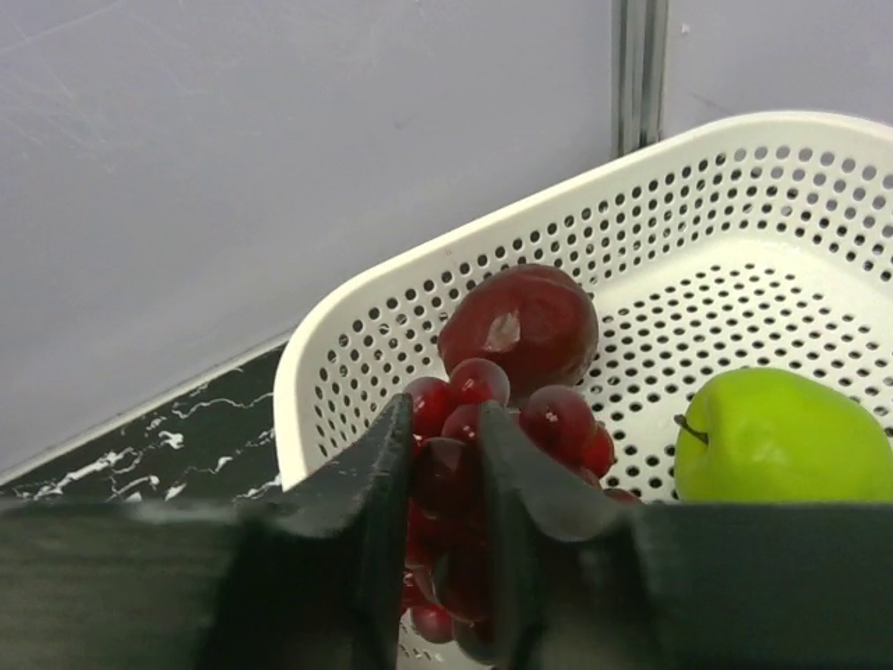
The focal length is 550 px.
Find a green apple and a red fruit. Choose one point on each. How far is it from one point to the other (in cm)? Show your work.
Green apple: at (768, 436), depth: about 21.1 cm
Red fruit: at (479, 380), depth: about 15.3 cm
Offset in the image plane: about 11.8 cm
Depth offset = 21.1 - 15.3 = 5.8 cm
Total distance = sqrt(offset in the image plane^2 + depth offset^2) = sqrt(11.8^2 + 5.8^2) = 13.1 cm
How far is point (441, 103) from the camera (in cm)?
41.4
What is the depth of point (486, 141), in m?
0.451
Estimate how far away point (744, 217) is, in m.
0.358
